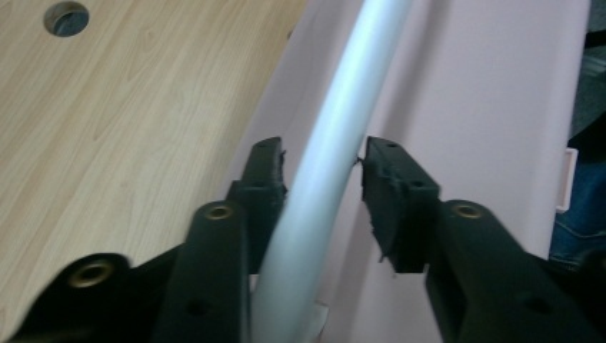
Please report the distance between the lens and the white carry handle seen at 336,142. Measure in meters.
Roughly 0.098 metres.

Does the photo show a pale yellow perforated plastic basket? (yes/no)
No.

